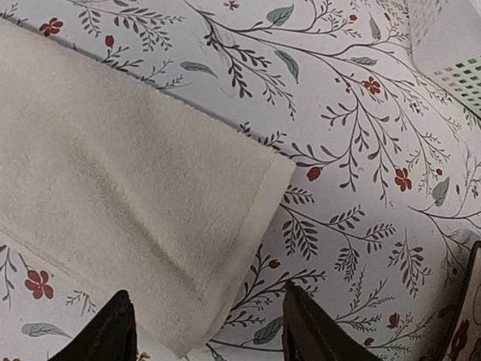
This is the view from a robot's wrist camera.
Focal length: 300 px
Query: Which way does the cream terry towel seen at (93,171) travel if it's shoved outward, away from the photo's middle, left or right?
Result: left
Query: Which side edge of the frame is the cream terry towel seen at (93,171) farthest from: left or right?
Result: right
